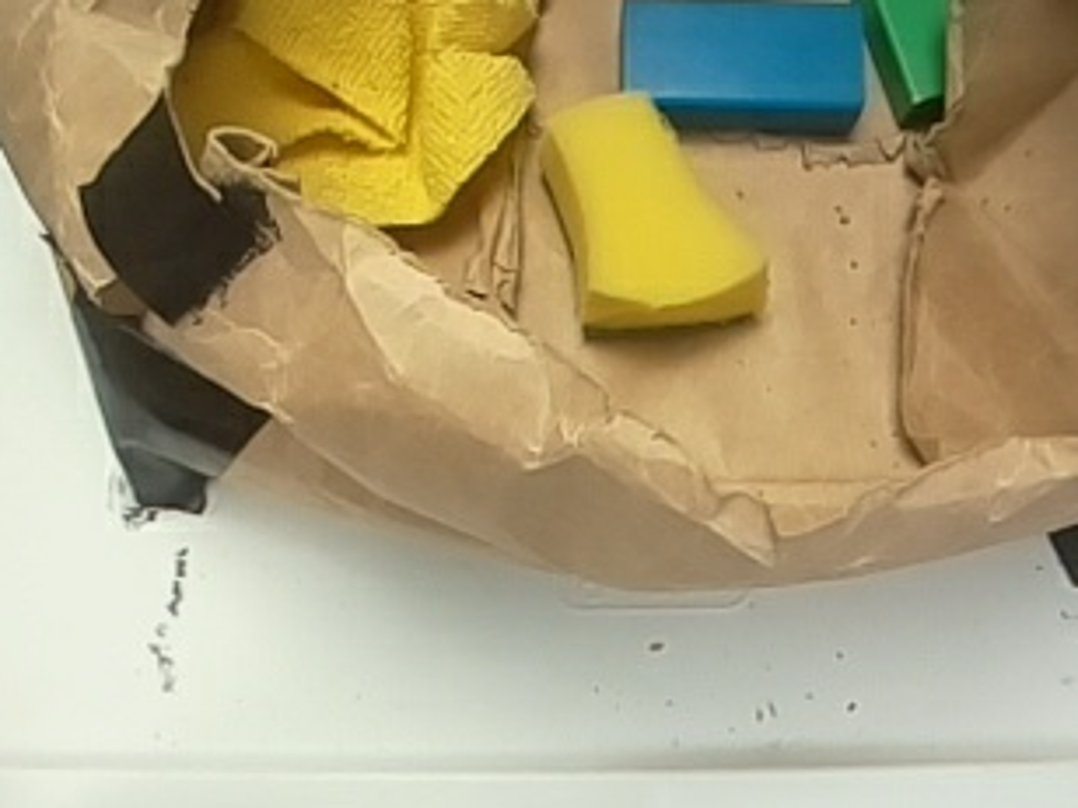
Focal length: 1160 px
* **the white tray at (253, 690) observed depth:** 28.4 cm
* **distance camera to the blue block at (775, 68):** 28.2 cm
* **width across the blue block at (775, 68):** 3.1 cm
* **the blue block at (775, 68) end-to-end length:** 5.9 cm
